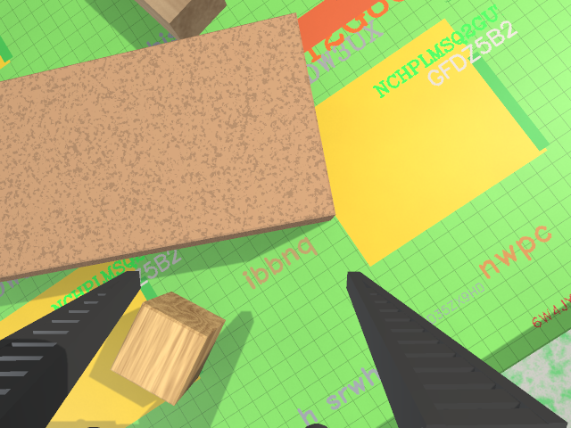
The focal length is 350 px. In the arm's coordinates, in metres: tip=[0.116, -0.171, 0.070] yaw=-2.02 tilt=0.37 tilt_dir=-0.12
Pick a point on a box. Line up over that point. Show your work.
Box: at (160, 150)
Spot straight below the gripper: (268, 265)
Offset right in the image ≈ -0.038 m
Offset up in the image ≈ 0.052 m
Image right, in the arm's axes = (cos(yaw), sin(yaw)) = (cos(-2.02), sin(-2.02)) = (-0.434, -0.901)
Image up, in the arm's axes = (-sin(yaw), cos(yaw)) = (0.901, -0.434)
Move = offset right × image right + offset up × image up = -0.038 × (-0.434, -0.901) + 0.052 × (0.901, -0.434) = (0.063, 0.012) m
New position = tip + move = (0.116, -0.171) + (0.063, 0.012) = (0.179, -0.159) m
Length of the move = √(0.063² + 0.012²) = 0.064 m
Lined up before moving (within 0.02 m)? 0.064 ≥ 0.02, so no
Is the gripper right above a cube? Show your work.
Cube: at (168, 346)
Spot straight below the gripper: (268, 265)
Offset right in the image ≈ -0.040 m
Offset up in the image ≈ -0.033 m
Image right, in the arm's axes = (cos(yaw), sin(yaw)) = (cos(-2.02), sin(-2.02)) = (-0.434, -0.901)
Image up, in the arm's axes = (-sin(yaw), cos(yaw)) = (0.901, -0.434)
Move = offset right × image right + offset up × image up = -0.040 × (-0.434, -0.901) + (-0.033) × (0.901, -0.434) = (-0.012, 0.050) m
New position = tip + move = (0.116, -0.171) + (-0.012, 0.050) = (0.104, -0.121) m
Length of the move = √((-0.012)² + 0.050²) = 0.051 m
Lined up (within 0.02 m)? 0.051 ≥ 0.02, so no
